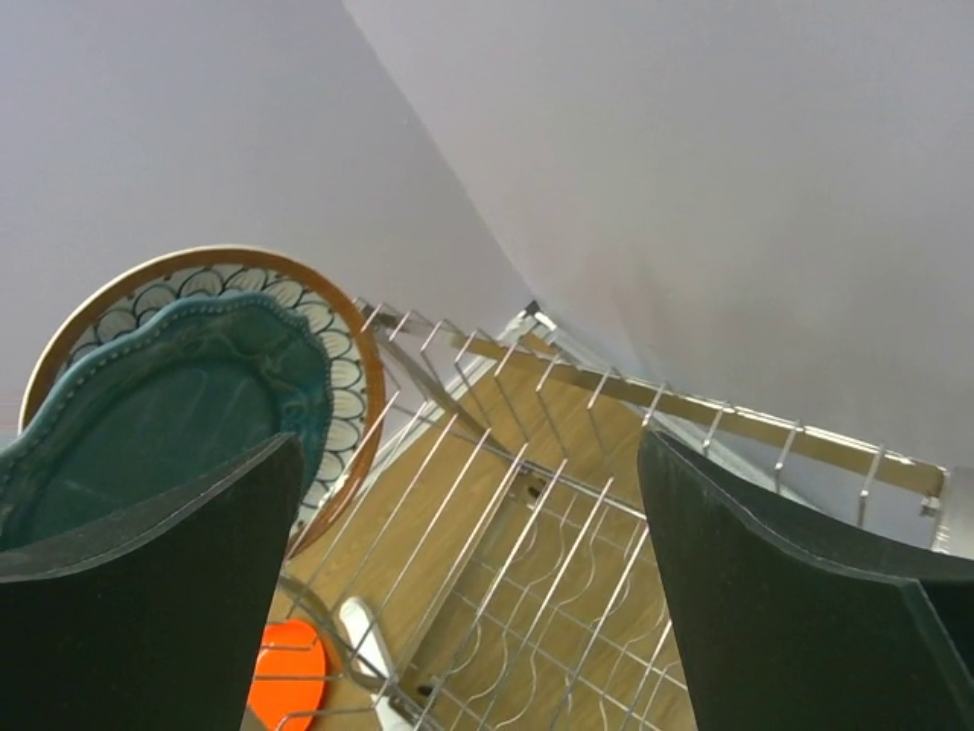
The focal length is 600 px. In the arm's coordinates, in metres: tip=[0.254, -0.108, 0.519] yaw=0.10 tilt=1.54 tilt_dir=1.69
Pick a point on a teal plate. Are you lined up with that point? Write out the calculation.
Teal plate: pixel (221, 373)
Going straight down, the gripper lands at: (747, 715)
Error right in the image ≈ -0.143 m
Error up in the image ≈ 0.090 m
Image right, in the arm's axes = (cos(yaw), sin(yaw)) = (cos(0.10), sin(0.10)) = (0.995, 0.100)
Image up, in the arm's axes = (-sin(yaw), cos(yaw)) = (-0.100, 0.995)
Move = error right × image right + error up × image up = -0.143 × (0.995, 0.100) + 0.090 × (-0.100, 0.995) = (-0.151, 0.075) m
Target = tip + move = (0.254, -0.108) + (-0.151, 0.075) = (0.103, -0.033) m
Distance to move = √((-0.151)² + 0.075²) = 0.169 m
Lined up (within 0.02 m)? 0.169 ≥ 0.02, so no
